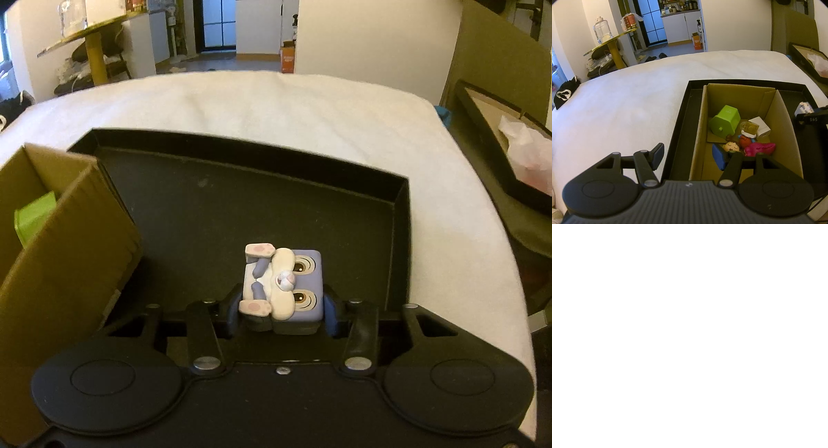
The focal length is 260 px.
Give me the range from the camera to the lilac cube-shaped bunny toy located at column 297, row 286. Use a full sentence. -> Seen from the camera, the lilac cube-shaped bunny toy located at column 297, row 286 lies at a depth of 0.122m.
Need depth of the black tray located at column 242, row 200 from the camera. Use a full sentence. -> Seen from the camera, the black tray located at column 242, row 200 lies at a depth of 0.232m.
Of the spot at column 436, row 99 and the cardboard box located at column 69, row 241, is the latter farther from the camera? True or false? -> false
